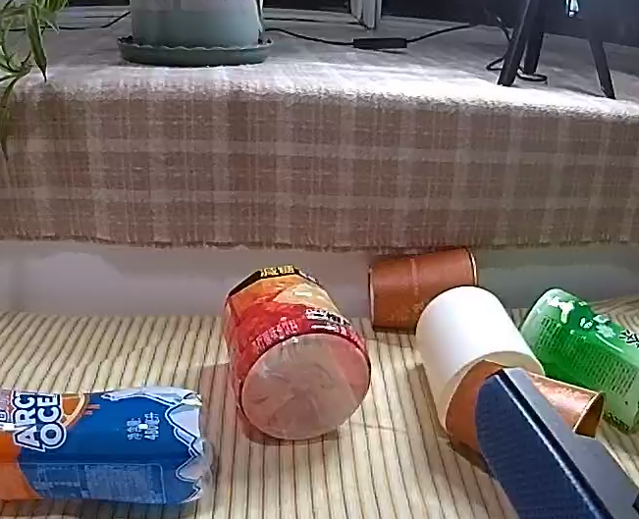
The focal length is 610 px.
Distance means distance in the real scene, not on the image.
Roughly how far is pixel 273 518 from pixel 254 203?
24.8cm

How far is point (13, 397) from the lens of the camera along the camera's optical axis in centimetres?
29.0

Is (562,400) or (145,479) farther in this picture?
(562,400)

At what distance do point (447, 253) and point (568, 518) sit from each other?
0.426 meters

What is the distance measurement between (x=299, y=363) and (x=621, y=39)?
135.5cm

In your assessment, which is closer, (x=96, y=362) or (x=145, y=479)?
(x=145, y=479)

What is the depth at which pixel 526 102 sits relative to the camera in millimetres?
481

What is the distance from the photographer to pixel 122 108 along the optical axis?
1.394ft

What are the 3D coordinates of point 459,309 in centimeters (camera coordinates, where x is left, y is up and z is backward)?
(-9.9, -3.6, -41.7)

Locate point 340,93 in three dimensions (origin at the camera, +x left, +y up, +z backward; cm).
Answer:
(-1.8, 12.6, -45.1)

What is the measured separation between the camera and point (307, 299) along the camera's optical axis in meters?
0.385

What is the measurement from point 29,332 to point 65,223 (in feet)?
0.313

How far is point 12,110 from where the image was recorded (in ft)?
1.341

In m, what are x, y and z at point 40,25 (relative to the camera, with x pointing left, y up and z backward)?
(0.190, 0.161, -0.364)

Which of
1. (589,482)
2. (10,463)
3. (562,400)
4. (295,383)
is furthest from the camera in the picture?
(295,383)

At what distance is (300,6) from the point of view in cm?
117.0

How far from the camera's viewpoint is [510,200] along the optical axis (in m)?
0.509

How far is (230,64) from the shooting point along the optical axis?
0.508 meters

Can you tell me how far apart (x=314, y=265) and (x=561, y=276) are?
9.74 inches

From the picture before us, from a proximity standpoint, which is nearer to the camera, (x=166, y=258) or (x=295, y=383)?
(x=295, y=383)

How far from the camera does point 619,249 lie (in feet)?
1.836

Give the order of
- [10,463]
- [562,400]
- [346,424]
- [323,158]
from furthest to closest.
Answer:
[323,158], [346,424], [562,400], [10,463]

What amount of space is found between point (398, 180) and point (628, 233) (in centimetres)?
25.9
